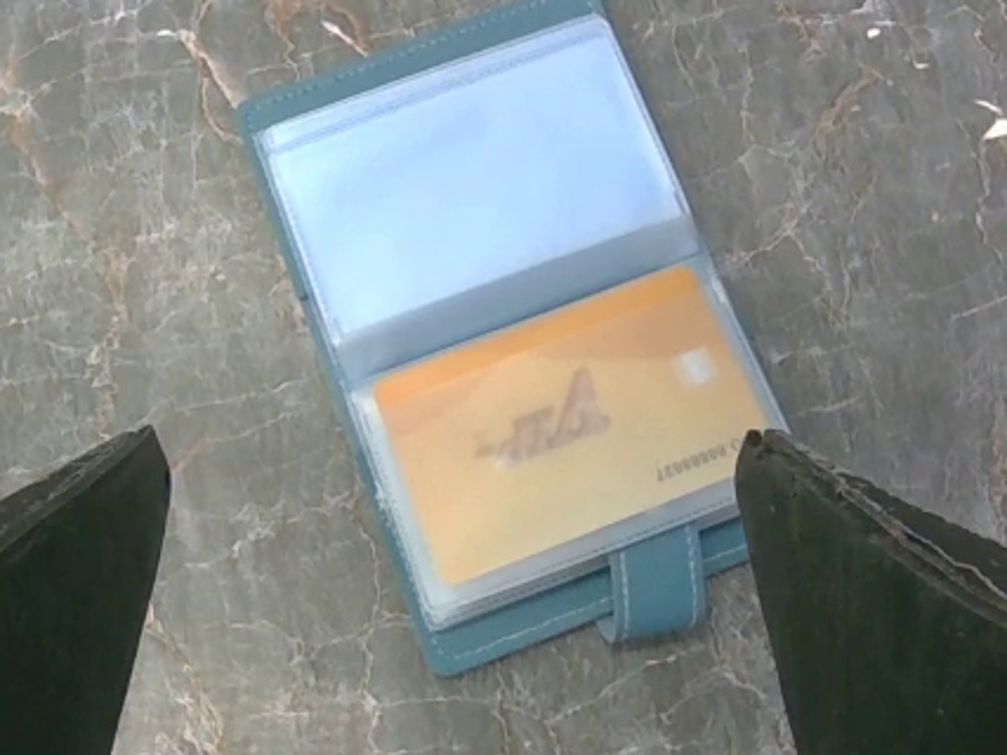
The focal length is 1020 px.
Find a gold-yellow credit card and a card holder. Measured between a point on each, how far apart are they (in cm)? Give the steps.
Gold-yellow credit card: pixel (571, 421), depth ≈ 24.5 cm
Card holder: pixel (536, 357), depth ≈ 25.0 cm
Difference across the image ≈ 1.7 cm
Depth difference = 25.0 - 24.5 = 0.5 cm
Straight-line distance = √(difference across the image² + depth difference²) = √(1.7² + 0.5²) = 1.8 cm
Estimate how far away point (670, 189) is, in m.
0.258
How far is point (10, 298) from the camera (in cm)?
26.9
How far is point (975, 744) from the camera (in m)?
0.082
